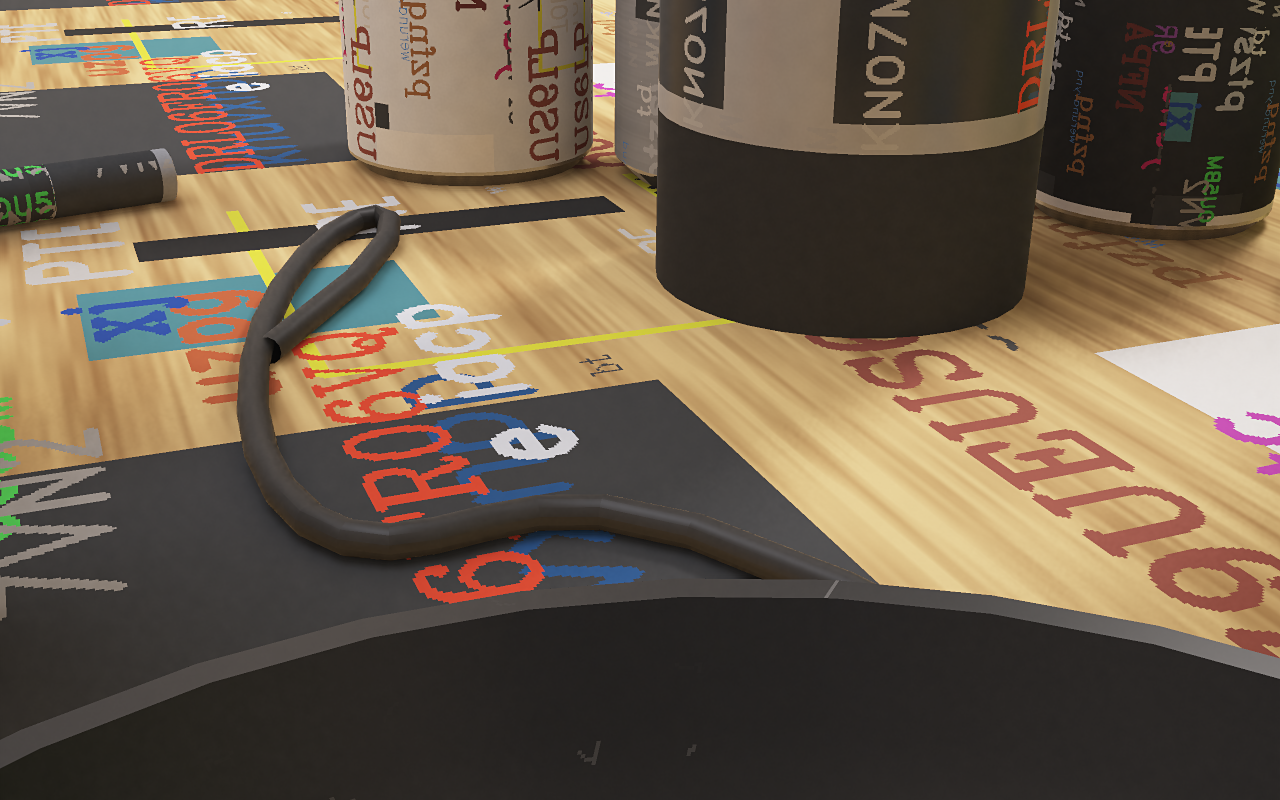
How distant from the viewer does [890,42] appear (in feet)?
0.966

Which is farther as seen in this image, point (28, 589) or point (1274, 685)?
point (28, 589)

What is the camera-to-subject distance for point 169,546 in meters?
0.233

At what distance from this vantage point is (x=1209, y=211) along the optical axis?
38.1cm

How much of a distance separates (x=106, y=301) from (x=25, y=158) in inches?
5.58

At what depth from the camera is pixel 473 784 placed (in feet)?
0.395

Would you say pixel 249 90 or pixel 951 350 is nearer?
pixel 951 350

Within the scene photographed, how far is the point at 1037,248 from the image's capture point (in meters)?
0.380

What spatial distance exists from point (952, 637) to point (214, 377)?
0.679ft

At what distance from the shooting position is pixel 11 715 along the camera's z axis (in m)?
0.192

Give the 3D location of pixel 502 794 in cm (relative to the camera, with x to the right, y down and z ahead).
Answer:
(-1.1, 3.2, 12.1)

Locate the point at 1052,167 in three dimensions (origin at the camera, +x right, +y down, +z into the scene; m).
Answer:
(0.109, -0.062, 0.395)

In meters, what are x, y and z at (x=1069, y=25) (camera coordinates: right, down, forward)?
(0.110, -0.096, 0.381)

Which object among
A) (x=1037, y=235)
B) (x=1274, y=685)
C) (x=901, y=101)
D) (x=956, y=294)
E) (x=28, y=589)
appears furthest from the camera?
(x=1037, y=235)

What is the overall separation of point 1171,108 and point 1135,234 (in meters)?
0.034

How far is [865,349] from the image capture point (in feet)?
1.029

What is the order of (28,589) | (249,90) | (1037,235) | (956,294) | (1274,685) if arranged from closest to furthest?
(1274,685) < (28,589) < (956,294) < (1037,235) < (249,90)

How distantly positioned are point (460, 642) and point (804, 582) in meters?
0.029

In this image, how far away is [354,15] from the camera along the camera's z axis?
0.418 m

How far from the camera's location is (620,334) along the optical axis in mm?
320

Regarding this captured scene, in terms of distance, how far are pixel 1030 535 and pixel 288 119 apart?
339mm

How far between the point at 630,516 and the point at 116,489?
88mm
